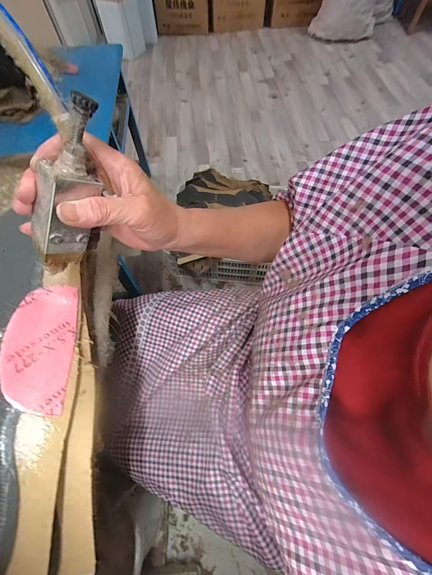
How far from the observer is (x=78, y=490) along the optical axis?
0.23 meters

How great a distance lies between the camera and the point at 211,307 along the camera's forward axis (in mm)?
511

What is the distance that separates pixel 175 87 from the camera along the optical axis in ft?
6.51

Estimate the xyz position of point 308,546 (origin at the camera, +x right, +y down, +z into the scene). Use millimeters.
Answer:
(70, 198, 194)

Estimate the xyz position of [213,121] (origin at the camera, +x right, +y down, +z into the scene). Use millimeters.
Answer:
(-18, -1052, 1628)

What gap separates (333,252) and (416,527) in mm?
198

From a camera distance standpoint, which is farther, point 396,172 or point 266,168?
point 266,168

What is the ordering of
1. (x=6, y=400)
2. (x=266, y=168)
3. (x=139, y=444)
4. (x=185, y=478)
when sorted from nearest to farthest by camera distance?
(x=6, y=400) < (x=185, y=478) < (x=139, y=444) < (x=266, y=168)

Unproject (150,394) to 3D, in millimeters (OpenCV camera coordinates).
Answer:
(-134, 220, 520)

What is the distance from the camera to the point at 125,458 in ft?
1.57

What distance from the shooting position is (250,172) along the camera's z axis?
149.4cm

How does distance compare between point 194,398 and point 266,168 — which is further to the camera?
point 266,168

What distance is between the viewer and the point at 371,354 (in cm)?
20.3

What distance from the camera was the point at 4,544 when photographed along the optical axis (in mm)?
180

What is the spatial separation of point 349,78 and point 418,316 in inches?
93.13

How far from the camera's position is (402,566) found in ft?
0.47

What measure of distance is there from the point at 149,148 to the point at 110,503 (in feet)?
5.42

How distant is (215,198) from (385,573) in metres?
1.07

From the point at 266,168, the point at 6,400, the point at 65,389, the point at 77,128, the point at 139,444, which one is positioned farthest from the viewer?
the point at 266,168

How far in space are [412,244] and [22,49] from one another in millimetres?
298

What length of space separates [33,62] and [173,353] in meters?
0.42

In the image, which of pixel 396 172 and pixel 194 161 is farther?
pixel 194 161

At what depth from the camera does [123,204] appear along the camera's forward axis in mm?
206
